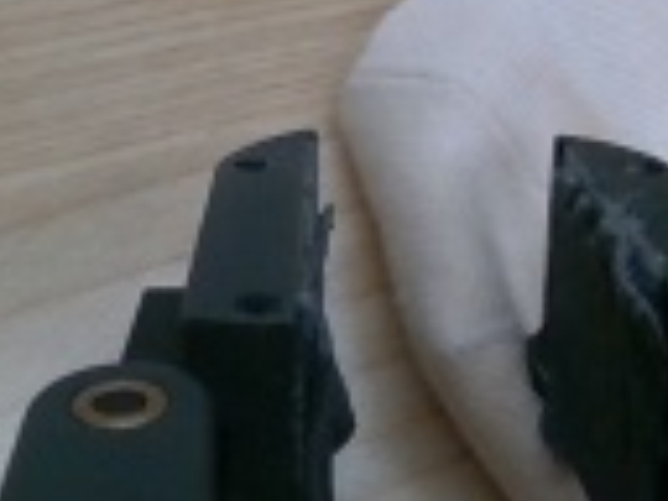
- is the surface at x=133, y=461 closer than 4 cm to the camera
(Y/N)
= N
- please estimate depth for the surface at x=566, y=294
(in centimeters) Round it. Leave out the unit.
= 9
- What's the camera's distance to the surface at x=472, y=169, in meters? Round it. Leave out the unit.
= 0.11
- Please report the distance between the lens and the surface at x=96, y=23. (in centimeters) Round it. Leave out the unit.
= 13
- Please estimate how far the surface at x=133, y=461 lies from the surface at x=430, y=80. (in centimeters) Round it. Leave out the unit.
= 6
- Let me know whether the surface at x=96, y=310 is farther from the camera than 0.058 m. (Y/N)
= Y
